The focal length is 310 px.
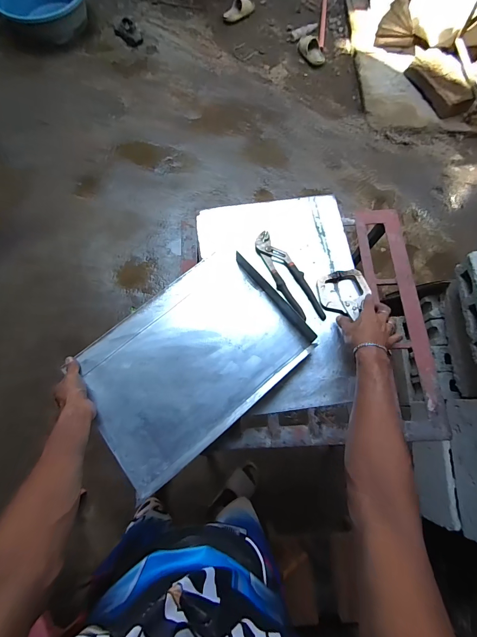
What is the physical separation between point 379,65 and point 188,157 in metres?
1.45

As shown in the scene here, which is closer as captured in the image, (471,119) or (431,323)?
(431,323)

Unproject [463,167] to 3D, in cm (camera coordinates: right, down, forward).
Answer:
(138.0, -92.4, 188.2)

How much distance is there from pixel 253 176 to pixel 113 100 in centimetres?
113.5

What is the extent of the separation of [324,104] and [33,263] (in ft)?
6.84

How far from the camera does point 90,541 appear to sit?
1252 millimetres

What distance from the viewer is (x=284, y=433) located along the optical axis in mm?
615

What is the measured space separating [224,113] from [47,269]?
1.52 metres

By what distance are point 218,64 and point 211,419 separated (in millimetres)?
2583

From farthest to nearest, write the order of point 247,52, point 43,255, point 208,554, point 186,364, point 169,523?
point 247,52 > point 43,255 > point 169,523 > point 186,364 > point 208,554

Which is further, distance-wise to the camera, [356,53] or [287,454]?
[356,53]

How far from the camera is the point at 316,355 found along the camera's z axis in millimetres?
656

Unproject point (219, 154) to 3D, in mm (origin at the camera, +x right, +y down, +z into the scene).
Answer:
(-119, -1041, 1951)

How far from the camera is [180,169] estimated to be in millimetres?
1936

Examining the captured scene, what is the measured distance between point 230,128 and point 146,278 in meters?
1.16

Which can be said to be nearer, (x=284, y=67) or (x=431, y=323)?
(x=431, y=323)

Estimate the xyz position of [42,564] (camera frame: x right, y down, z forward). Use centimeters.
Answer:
(-22.6, 28.2, 35.3)

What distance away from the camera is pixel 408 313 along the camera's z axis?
2.209 ft

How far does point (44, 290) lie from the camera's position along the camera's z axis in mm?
1840

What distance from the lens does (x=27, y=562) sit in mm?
346

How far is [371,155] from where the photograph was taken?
190.7cm

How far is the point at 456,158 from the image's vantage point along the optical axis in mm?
1911

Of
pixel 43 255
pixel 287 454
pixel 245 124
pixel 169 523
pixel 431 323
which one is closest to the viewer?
pixel 169 523
